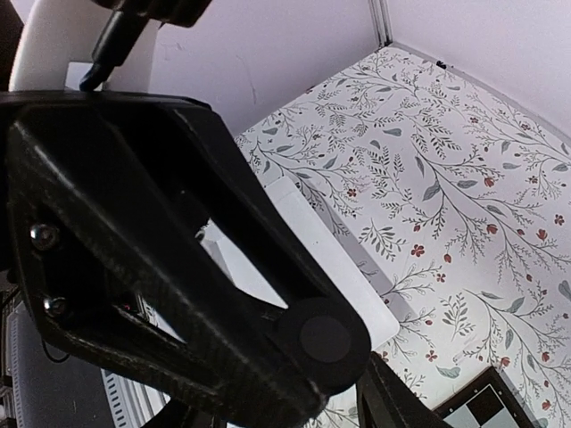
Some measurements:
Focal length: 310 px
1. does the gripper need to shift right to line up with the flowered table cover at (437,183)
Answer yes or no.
Yes.
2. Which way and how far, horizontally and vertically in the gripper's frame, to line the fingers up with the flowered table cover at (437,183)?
Move 21.0 cm to the right and 4.1 cm down.
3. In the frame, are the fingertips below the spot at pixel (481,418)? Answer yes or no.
No.
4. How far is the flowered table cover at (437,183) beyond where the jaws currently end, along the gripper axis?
It's 30.5 cm.
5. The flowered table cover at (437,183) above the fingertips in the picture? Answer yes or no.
Yes.
